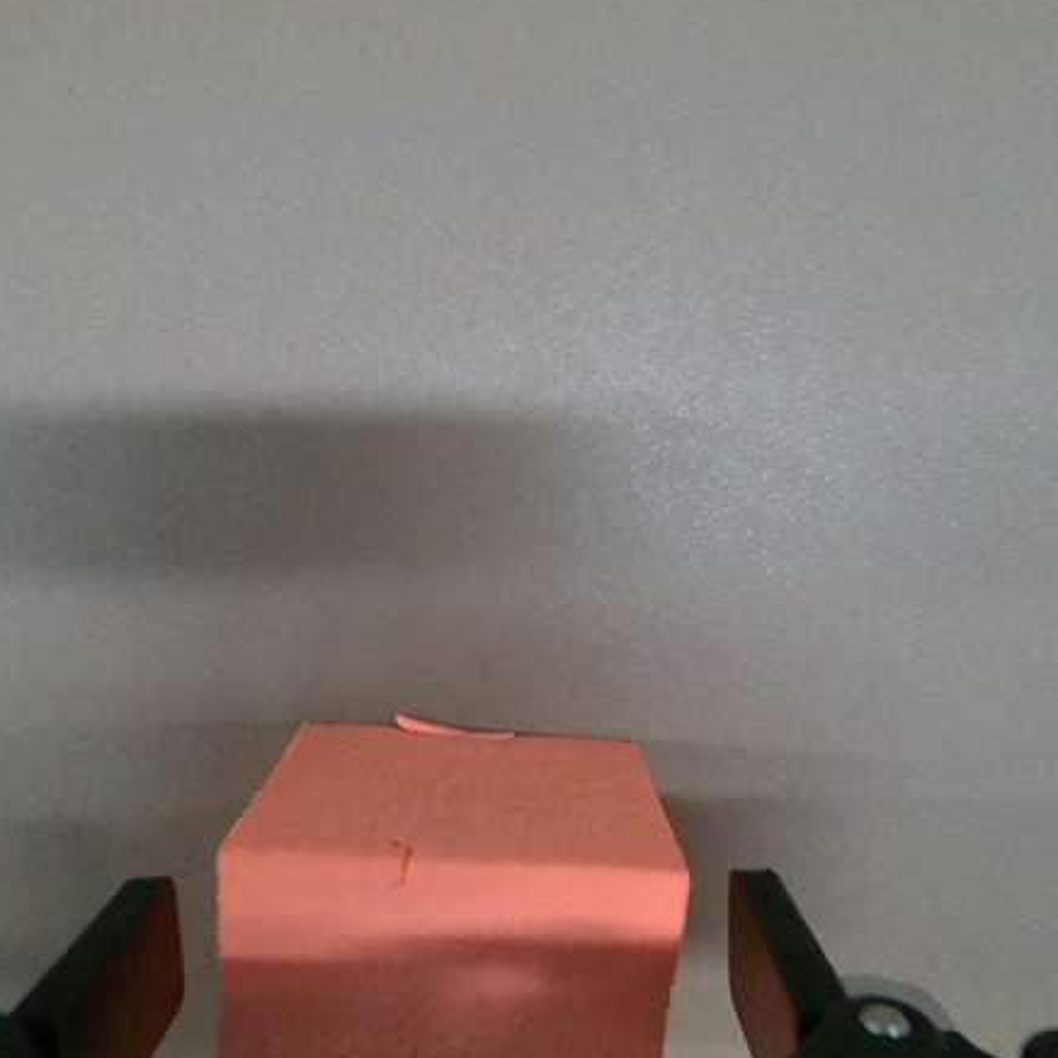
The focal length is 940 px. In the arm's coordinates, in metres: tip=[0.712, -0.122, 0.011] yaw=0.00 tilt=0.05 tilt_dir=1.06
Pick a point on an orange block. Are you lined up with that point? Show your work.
Orange block: pixel (447, 942)
Where the gripper would land: (458, 910)
Gap right in the image: about 0.000 m
Gap up in the image: about 0.014 m (measured parallel to the ground, though from here the point appears below the landing spot)
Image right, in the arm's axes = (cos(yaw), sin(yaw)) = (cos(0.00), sin(0.00)) = (1.000, 0.000)
Image up, in the arm's axes = (-sin(yaw), cos(yaw)) = (0.000, 1.000)
Move = gap right * image right + gap up * image up = 0.000 * (1.000, 0.000) + 0.014 * (0.000, 1.000) = (0.000, 0.014) m
Target = tip + move = (0.712, -0.122) + (0.000, 0.014) = (0.712, -0.108) m
Length of the move = sqrt(0.000^2 + 0.014^2) = 0.014 m
Lined up (within 0.02 m)? 0.014 < 0.02, so yes
